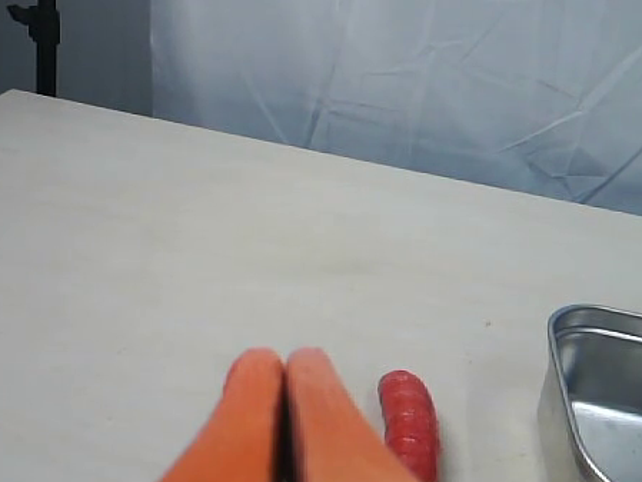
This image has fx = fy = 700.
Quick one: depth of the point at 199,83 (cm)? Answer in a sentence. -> From the viewpoint of this photo, the point at 199,83 is 76.3 cm away.
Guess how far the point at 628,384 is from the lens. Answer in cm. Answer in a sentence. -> The point at 628,384 lies at roughly 42.3 cm from the camera.
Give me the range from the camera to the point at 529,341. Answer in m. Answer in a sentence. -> The z-distance from the camera to the point at 529,341 is 0.484 m.
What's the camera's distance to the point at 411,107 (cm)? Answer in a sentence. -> Along the camera's viewing axis, the point at 411,107 is 72.9 cm out.
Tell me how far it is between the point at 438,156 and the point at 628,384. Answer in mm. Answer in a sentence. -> Taking depth into account, the point at 438,156 and the point at 628,384 are 371 mm apart.
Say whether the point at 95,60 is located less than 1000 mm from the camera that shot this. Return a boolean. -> True
